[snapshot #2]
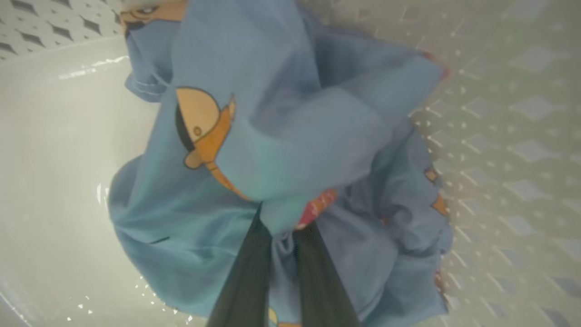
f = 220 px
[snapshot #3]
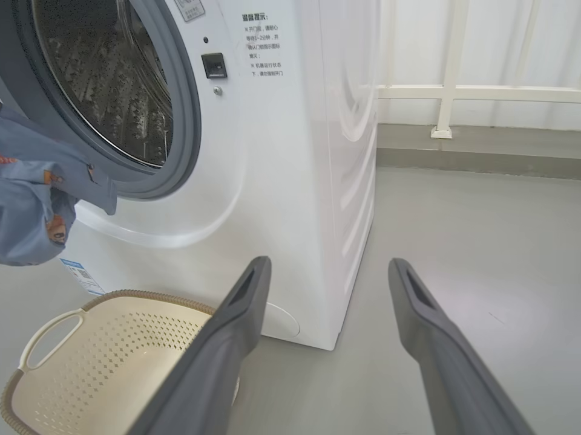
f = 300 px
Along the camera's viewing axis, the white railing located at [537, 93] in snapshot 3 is 788 millimetres out.
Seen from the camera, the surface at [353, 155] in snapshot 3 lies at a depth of 430 millimetres.
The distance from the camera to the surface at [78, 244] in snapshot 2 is 116 millimetres.
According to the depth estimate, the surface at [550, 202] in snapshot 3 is 725 millimetres from the camera.
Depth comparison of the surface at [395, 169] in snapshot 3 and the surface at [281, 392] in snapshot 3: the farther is the surface at [395, 169] in snapshot 3.
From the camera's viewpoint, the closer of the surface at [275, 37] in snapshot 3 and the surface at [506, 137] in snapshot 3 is the surface at [275, 37] in snapshot 3.
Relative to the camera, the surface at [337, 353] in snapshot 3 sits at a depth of 504 millimetres.
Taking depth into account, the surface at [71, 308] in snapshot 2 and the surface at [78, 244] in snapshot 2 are 49 millimetres apart.
